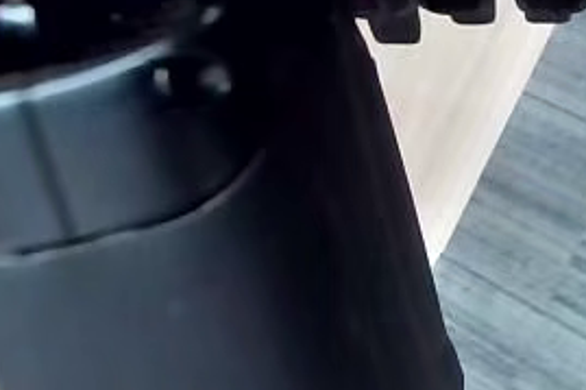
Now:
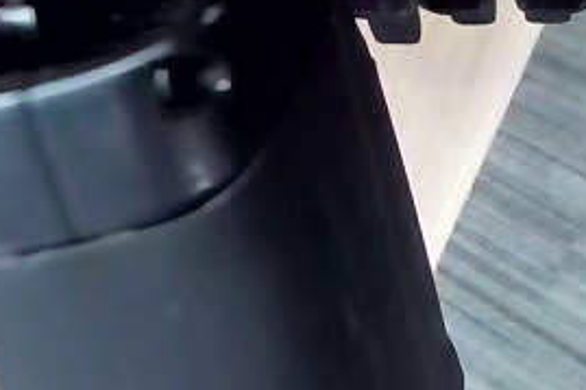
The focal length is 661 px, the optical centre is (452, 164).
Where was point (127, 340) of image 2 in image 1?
on the gripper
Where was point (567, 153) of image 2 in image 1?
[510, 280]
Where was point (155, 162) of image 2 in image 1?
on the gripper
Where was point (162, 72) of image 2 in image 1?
on the gripper
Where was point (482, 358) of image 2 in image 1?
out of view
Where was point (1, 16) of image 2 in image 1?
on the gripper
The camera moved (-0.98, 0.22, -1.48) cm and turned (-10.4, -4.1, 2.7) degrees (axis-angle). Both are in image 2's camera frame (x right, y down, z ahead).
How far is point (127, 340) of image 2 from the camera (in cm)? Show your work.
Same point in image 1: it moves with the camera, so can't triangulate
Depth by eye ≈ 5.0 cm
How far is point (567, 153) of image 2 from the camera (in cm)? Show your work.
Same point in image 1: (510, 280)
Lens distortion: small
Without the rotation = (510, 280) rotated by (10.4, 4.1, -2.7) degrees = (560, 155)
Parallax in x = 560 − 567 = -7 px, too small to triangulate
Depth by eye ≈ 67.2 cm
